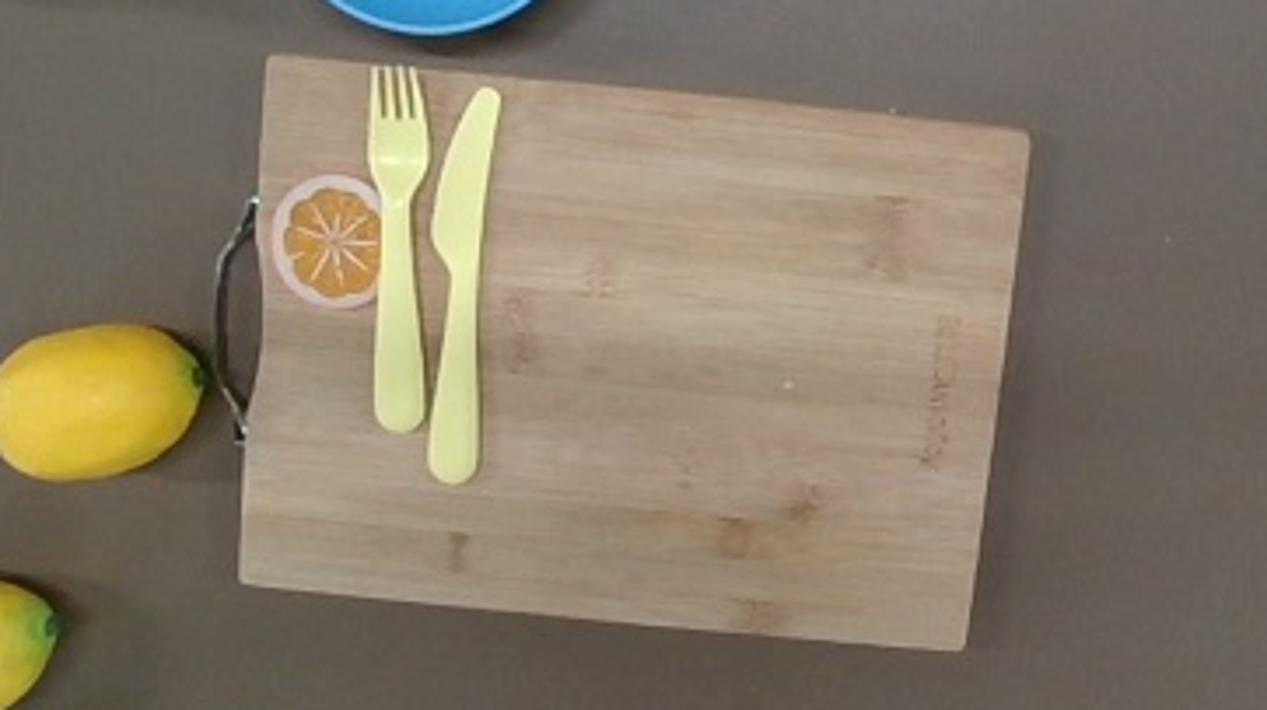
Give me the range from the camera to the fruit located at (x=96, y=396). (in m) Around 0.558 m.
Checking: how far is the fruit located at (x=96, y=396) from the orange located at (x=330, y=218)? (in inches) Approximately 4.7 in.
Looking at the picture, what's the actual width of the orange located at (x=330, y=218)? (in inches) About 1.8 in, judging by the image.
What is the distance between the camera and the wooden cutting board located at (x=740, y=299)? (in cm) The camera is 59.4 cm from the wooden cutting board located at (x=740, y=299).
